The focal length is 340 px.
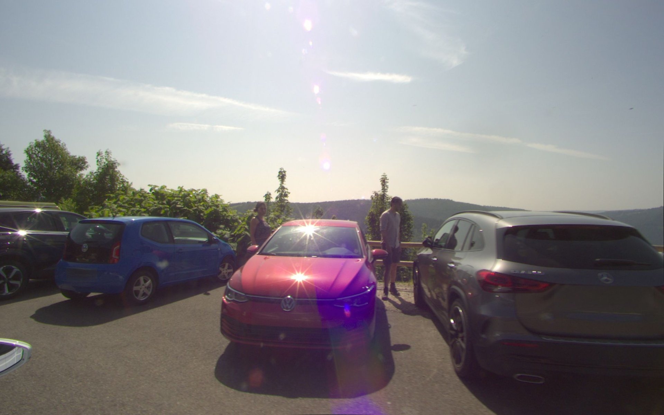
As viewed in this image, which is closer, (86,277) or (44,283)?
(86,277)

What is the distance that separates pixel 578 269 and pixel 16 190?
1558 inches

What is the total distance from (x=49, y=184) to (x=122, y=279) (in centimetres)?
2855

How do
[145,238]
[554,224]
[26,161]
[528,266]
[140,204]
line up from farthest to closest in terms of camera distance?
1. [26,161]
2. [140,204]
3. [145,238]
4. [554,224]
5. [528,266]

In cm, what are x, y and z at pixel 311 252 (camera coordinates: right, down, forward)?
(-36, 63, 579)

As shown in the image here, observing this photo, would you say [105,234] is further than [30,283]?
No

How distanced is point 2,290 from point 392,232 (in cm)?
768

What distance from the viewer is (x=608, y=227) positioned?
9.19 ft

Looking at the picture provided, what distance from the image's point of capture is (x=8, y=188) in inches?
1120

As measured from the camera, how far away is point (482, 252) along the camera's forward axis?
3160 mm

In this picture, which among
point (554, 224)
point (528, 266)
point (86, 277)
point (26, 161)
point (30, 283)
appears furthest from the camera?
point (26, 161)

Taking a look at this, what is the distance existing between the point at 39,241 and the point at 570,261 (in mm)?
8445

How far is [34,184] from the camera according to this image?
2794 cm

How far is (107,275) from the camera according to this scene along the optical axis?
5.39 metres

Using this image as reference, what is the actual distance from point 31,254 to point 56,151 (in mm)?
28196

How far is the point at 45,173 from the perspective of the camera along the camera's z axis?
2663 cm

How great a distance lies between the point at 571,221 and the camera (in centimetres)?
294

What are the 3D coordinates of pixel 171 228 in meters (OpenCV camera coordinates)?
(-3.04, 0.27, 6.42)

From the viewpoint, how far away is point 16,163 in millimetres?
29642

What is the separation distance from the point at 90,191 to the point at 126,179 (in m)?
1.83

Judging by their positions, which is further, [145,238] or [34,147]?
[34,147]

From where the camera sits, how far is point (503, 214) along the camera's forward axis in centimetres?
344

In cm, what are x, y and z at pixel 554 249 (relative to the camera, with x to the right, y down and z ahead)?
(191, 29, 292)
